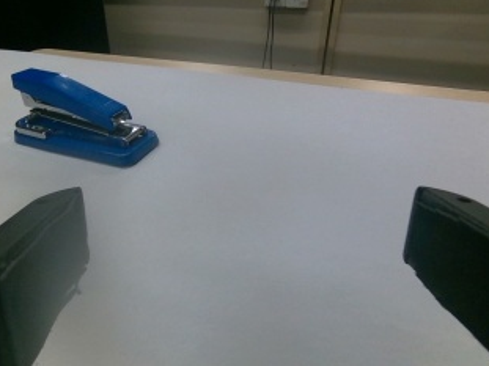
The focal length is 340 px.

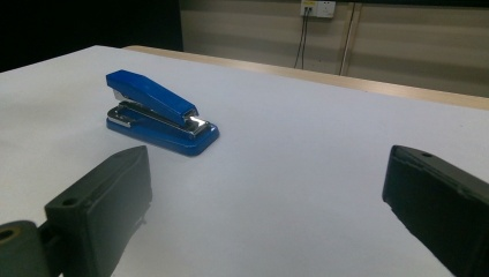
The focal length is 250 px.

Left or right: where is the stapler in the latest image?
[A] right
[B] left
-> [B] left
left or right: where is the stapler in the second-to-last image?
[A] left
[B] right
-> [A] left
